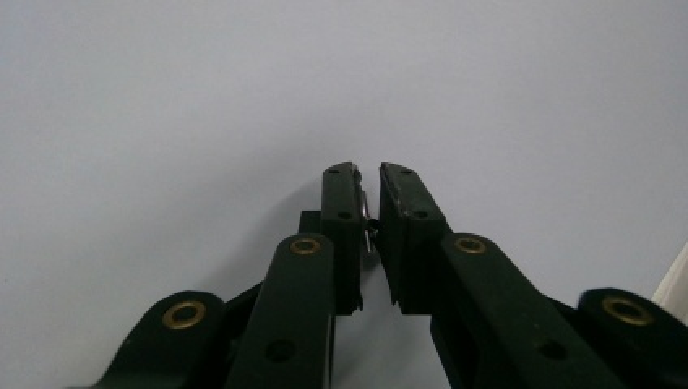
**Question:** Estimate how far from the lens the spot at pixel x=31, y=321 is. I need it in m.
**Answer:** Roughly 0.090 m

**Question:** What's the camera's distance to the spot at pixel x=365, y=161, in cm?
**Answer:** Roughly 12.2 cm

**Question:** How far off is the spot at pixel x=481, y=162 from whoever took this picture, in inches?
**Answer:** Roughly 5.1 in

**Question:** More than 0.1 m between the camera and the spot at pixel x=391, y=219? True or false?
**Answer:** False

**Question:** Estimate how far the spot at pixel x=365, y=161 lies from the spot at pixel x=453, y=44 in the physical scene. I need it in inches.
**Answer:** Roughly 2.8 in

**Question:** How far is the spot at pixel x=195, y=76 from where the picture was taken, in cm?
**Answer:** Roughly 12.5 cm

